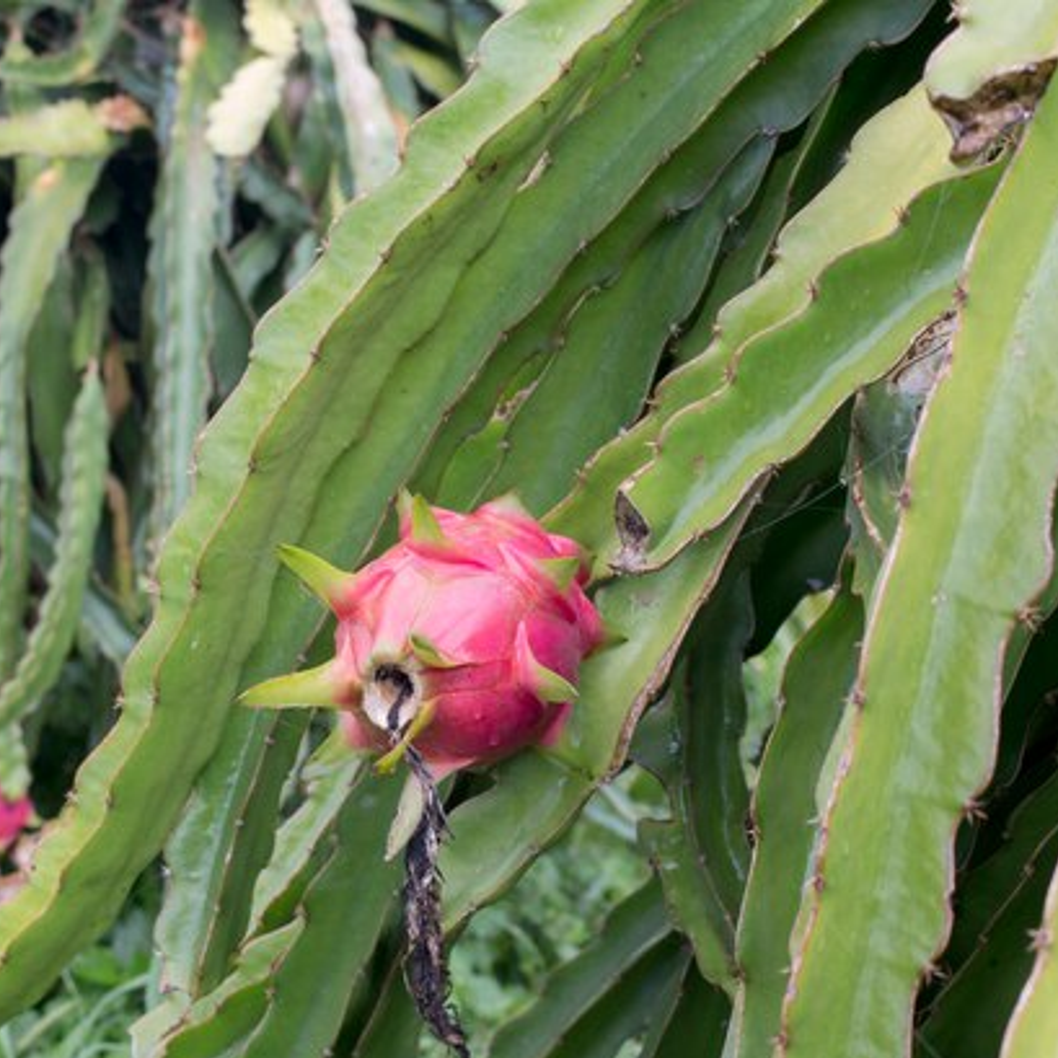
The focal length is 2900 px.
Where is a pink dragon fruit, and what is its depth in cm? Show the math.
Pixel: (451, 637)
Opposite edges: (249, 704), (583, 593)
Apparent size = √((583 − 249)² + (704 − 593)²) = 352 px
Real size ≈ 12.0 cm
Distance = focal length × real size ÷ apparent size = 2900 × 12.0 ÷ 352 = 98.9 cm
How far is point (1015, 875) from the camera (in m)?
1.034
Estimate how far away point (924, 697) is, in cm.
93.6
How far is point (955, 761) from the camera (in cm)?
93.0
